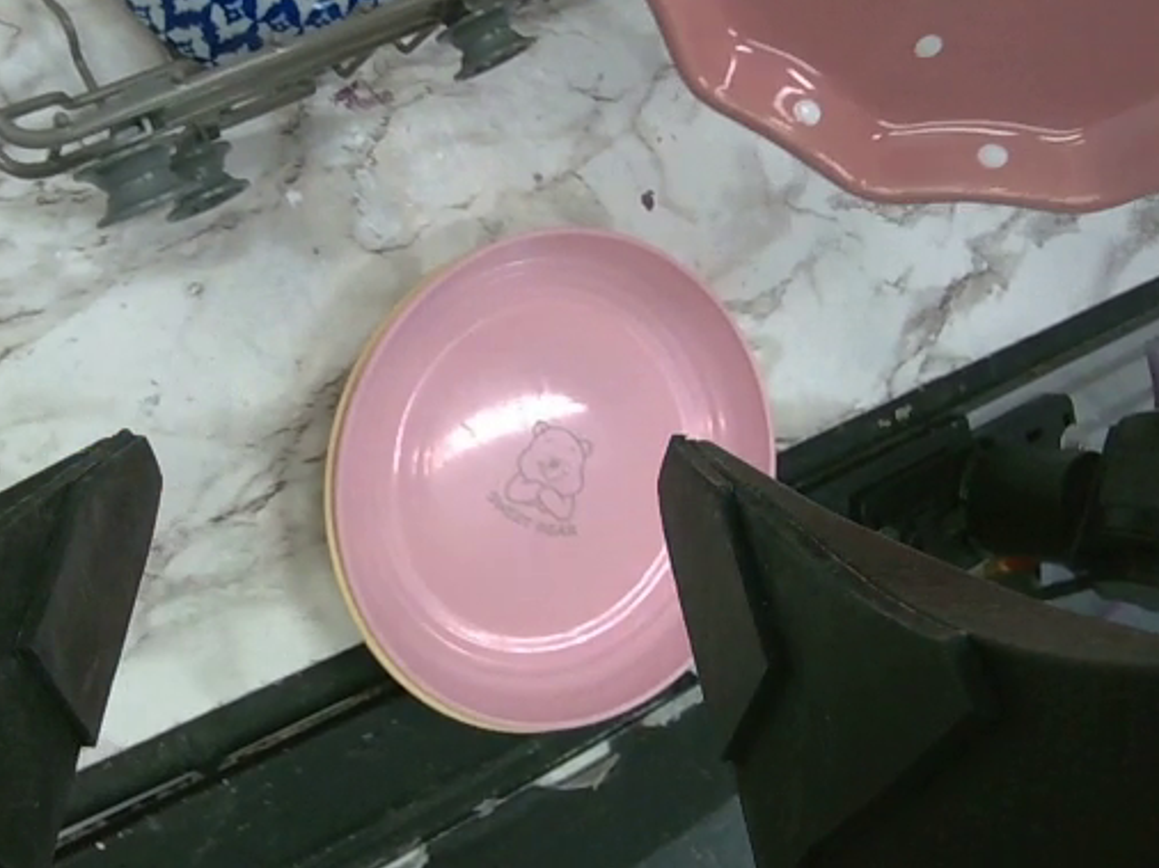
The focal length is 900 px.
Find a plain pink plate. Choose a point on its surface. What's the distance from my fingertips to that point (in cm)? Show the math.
Where the fingertips would meet: at (407, 462), depth ~ 14.9 cm
Plain pink plate: at (523, 392), depth ~ 37.3 cm
Ahead = object depth - fingertip depth = 37.3 - 14.9 = 22.4 cm
Right of the fingertips ~ 3.8 cm
Down from the fingertips ~ 0.0 cm
Straight-line distance = sqrt(ahead**2 + right**2 + down**2) = sqrt(22.4**2 + 3.8**2 + 0.0**2) = 22.7 cm
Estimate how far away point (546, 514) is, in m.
0.377
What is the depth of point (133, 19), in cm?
31.9
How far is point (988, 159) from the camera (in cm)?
21.8
